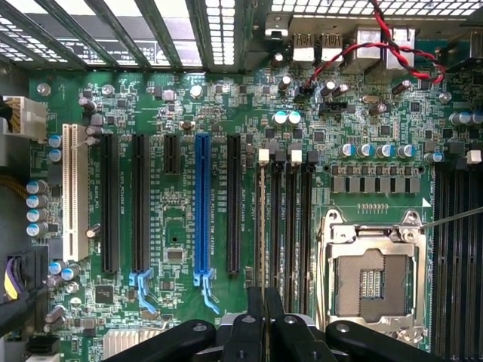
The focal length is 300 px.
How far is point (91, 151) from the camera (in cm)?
19.6
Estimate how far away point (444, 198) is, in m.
0.204
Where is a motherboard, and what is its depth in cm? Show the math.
Pixel: (197, 188)
Opposite edges: (34, 217), (433, 207)
Span in pixels = √((433 − 34)² + (217 − 207)²) = 399 px
Real span ≈ 26.9 cm
Distance from the camera = focal length × real span / span in pixels = 300 × 26.9 / 399 = 20.2 cm
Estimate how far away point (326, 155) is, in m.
0.203
